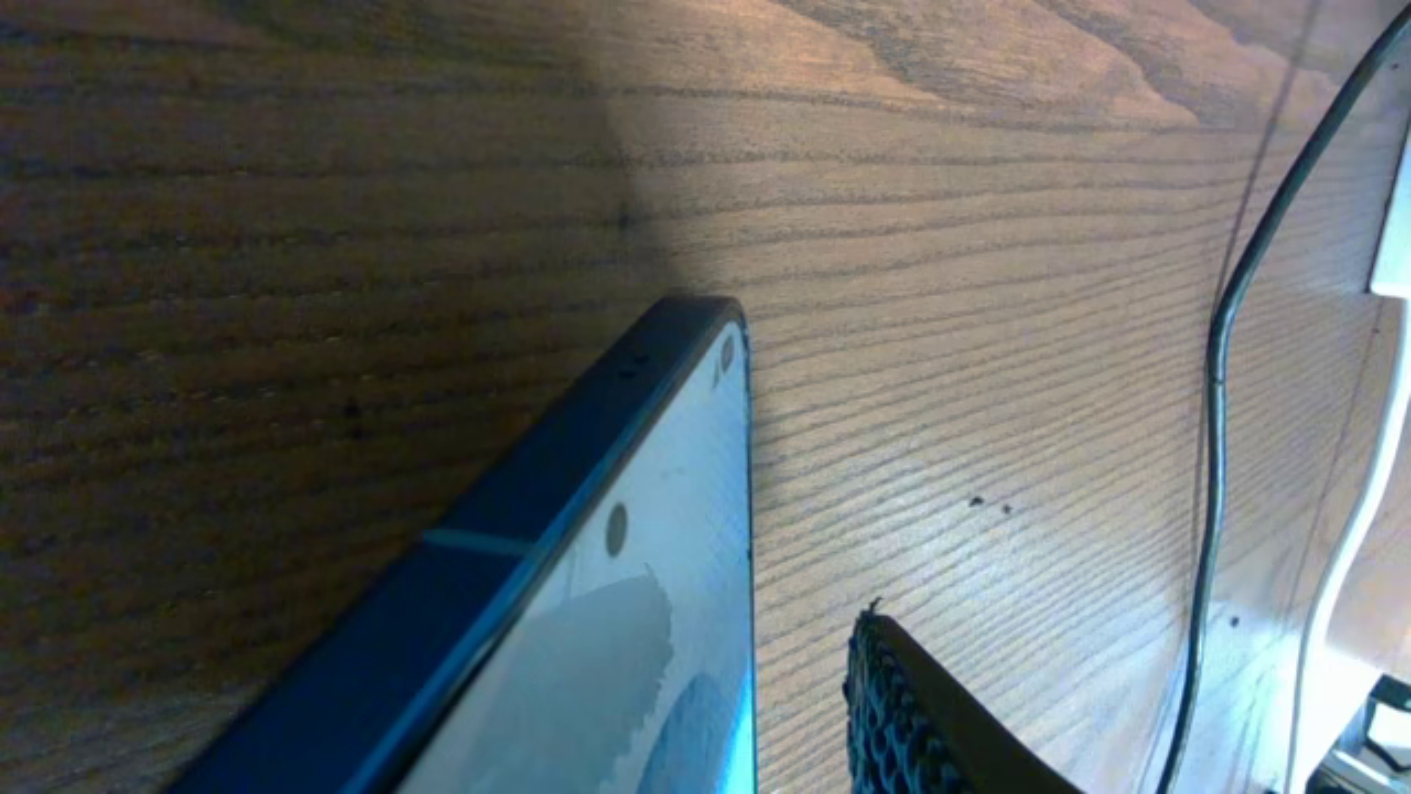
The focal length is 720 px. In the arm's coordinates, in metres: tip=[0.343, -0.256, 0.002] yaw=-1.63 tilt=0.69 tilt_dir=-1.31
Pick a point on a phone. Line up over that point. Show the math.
Phone: pixel (532, 664)
Spot straight below the gripper: (703, 651)
Error right in the picture ≈ -0.035 m
Error up in the picture ≈ 0.026 m
Picture right, in the arm's axes = (cos(yaw), sin(yaw)) = (cos(-1.63), sin(-1.63)) = (-0.059, -0.998)
Picture up, in the arm's axes = (-sin(yaw), cos(yaw)) = (0.998, -0.059)
Move = error right · picture right + error up · picture up = -0.035 · (-0.059, -0.998) + 0.026 · (0.998, -0.059) = (0.028, 0.033) m
Goal = tip + move = (0.343, -0.256) + (0.028, 0.033) = (0.371, -0.223) m
Length of the move = √(0.028² + 0.033²) = 0.043 m
Already lined up (within 0.02 m)? 0.043 ≥ 0.02, so no
